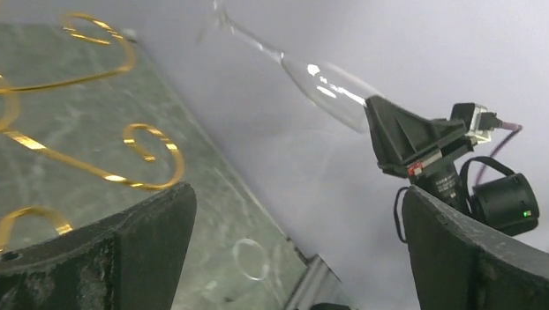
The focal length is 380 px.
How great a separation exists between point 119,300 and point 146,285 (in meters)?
0.01

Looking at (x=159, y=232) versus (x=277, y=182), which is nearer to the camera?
(x=159, y=232)

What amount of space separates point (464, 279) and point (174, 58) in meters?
0.93

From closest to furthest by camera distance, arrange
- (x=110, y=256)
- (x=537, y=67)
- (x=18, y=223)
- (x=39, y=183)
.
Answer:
(x=110, y=256) → (x=18, y=223) → (x=39, y=183) → (x=537, y=67)

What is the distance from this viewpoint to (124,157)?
696mm

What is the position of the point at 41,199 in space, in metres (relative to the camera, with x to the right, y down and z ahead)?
(-0.316, 0.060, 0.554)

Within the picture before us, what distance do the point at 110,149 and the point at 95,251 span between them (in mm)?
648

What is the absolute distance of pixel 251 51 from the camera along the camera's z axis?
2.786 feet

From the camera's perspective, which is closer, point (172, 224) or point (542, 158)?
point (172, 224)

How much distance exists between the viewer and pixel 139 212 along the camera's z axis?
0.11 m

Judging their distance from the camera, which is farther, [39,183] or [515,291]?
[39,183]

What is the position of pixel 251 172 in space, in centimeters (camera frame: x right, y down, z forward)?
(-5.2, 4.1, 93.4)

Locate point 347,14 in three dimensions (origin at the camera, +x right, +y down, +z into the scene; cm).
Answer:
(14.7, -28.3, 74.4)

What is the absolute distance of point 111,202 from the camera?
0.62 m

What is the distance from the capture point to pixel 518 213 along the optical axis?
39.7 cm

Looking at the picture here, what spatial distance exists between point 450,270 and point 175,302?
58.1 cm

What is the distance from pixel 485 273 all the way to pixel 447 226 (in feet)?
0.07

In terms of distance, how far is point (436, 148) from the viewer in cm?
41.5

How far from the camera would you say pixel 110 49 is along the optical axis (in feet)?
2.75

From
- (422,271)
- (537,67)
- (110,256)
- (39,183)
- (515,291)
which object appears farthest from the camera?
(537,67)

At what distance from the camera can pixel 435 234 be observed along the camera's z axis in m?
0.10

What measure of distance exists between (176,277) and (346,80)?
701 millimetres

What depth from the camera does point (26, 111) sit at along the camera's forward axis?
0.61 metres
